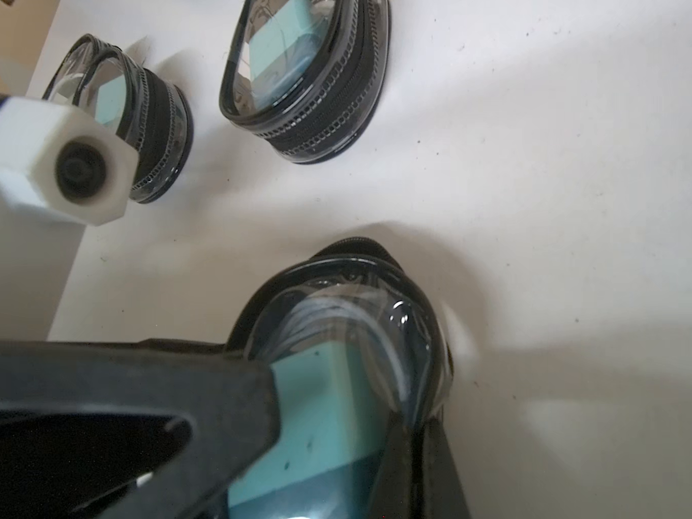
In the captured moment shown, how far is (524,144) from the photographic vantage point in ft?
0.38

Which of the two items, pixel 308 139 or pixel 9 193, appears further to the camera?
pixel 308 139

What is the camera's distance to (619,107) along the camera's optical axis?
9.9 centimetres

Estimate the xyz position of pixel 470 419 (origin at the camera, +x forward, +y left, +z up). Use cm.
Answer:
(11.1, -4.3, -5.0)

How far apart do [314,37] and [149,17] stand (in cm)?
31.5

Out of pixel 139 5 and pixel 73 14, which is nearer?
pixel 139 5

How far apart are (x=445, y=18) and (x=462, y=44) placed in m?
0.02

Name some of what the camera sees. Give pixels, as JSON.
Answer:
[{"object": "clear pouch", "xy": [347, 352]}, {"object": "teal plug", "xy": [316, 426]}]

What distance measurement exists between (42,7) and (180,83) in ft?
1.76

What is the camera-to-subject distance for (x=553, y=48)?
11.7 centimetres

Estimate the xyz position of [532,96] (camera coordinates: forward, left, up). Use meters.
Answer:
(0.118, -0.071, 0.058)

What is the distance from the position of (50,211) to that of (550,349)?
0.15 m

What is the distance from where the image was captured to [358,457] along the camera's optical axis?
0.318 feet

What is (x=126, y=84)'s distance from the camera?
0.813 ft

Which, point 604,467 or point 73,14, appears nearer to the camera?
point 604,467

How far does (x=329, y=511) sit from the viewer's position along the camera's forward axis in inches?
3.74

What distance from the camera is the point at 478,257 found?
11.8 cm

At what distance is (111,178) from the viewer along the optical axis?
0.12 metres
